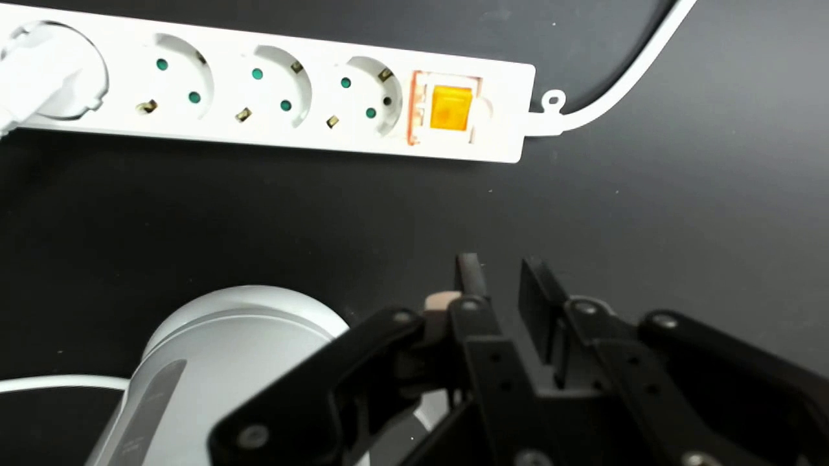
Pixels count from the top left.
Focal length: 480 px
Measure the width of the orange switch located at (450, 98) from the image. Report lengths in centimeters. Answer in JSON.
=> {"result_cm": 1.9}
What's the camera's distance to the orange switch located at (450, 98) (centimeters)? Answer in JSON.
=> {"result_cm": 23.6}
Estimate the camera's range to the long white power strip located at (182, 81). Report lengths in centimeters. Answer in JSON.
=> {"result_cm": 21.9}
